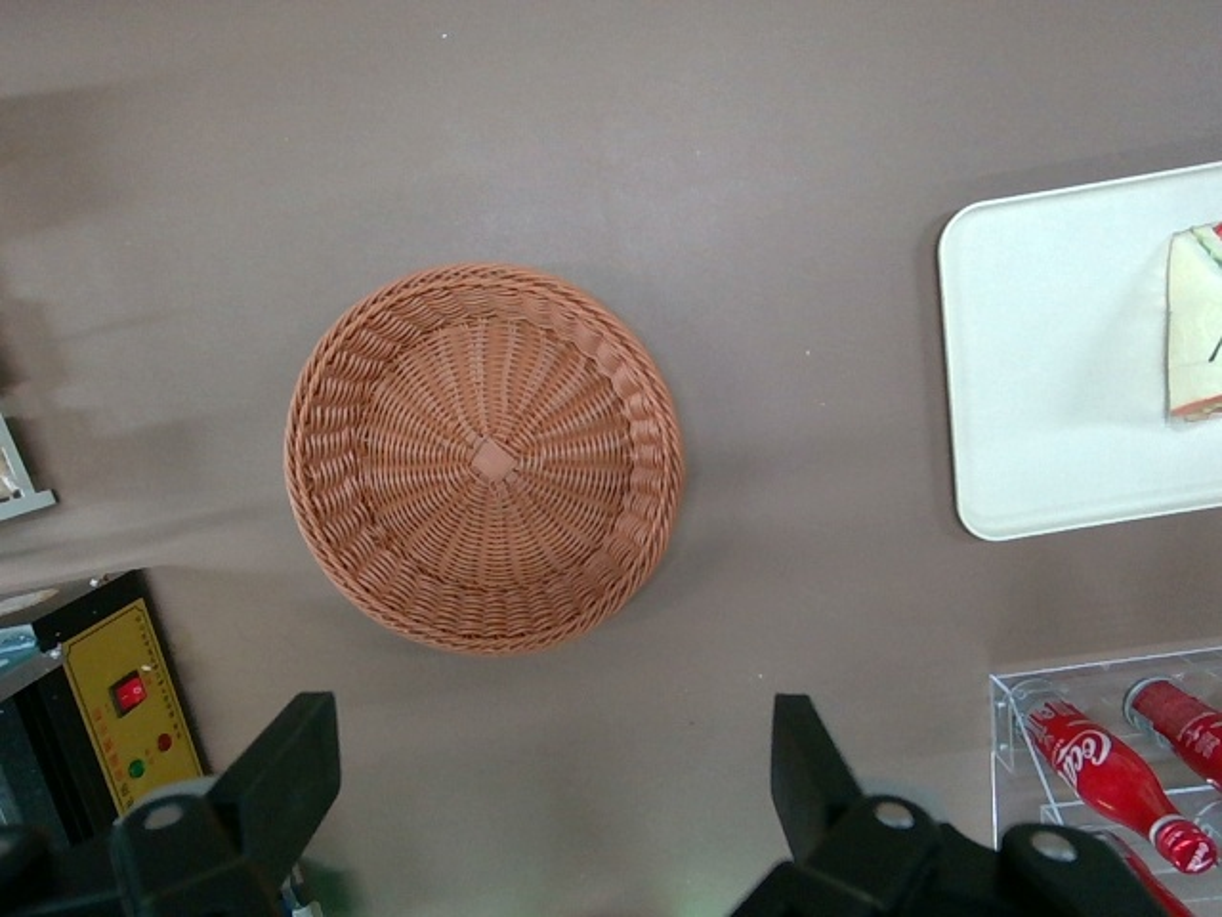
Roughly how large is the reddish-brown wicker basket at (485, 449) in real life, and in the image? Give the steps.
Physical size ≈ 29.0 cm
Edges: (287, 459), (682, 459)
Size in the image = 682 - 287 = 395 px
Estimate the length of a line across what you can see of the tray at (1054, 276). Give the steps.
Physical size ≈ 26.5 cm
Edges: (1078, 187), (1101, 522)
Size in the image = sqrt((1101 - 1078)^2 + (522 - 187)^2) = 336 px
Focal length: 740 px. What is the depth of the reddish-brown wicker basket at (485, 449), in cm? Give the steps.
Depth = focal length * physical size / size in the image = 740 * 29.0 / 395 = 54.3 cm
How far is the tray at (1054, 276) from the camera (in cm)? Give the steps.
Depth = focal length * physical size / size in the image = 740 * 26.5 / 336 = 58.4 cm
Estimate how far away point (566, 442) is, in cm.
58.1
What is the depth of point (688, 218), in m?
0.559
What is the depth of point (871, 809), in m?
0.106
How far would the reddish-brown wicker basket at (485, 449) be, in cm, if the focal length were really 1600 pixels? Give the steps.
Depth = focal length * physical size / size in the image = 1600 * 29.0 / 395 = 117.5 cm
